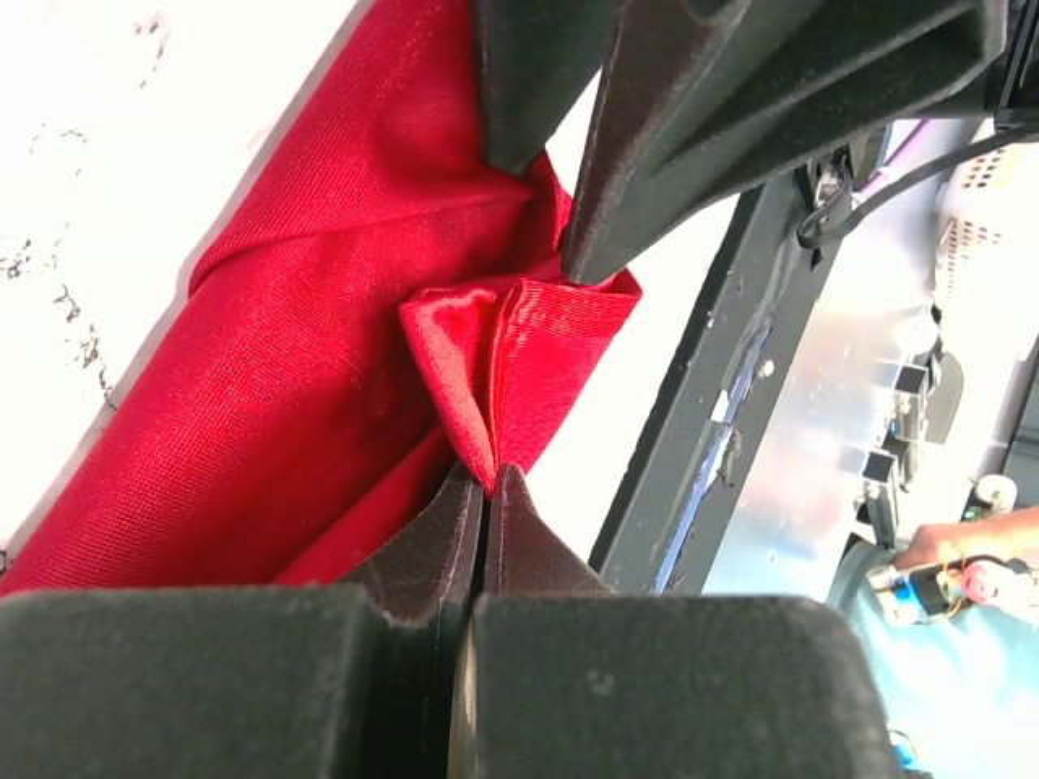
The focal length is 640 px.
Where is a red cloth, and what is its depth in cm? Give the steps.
Pixel: (280, 438)
Edge pixels: (196, 271), (495, 472)
Span in the image = √((495 − 196)² + (472 − 271)²) = 360 px
True span ≈ 6.4 cm
Distance from the camera = focal length × true span / span in the image = 640 × 6.4 / 360 = 11.4 cm
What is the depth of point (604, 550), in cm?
26.2
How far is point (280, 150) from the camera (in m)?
0.111
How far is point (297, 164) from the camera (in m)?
0.110
